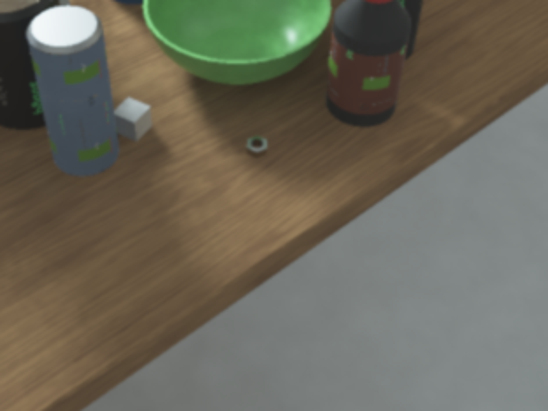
> The surface at (452, 162) to the cube at pixel (132, 118), how far in m?
1.234
> Estimate the camera's range to the cube at pixel (132, 118). Use m.
0.696
> What's the distance to the surface at (374, 102) from the camera position in m?
0.710
> Can you tell how far the surface at (13, 78) is from the camera in m?
0.662
> From where the camera stands, is the surface at (403, 20) or the surface at (392, 299) closer?
surface at (403, 20)
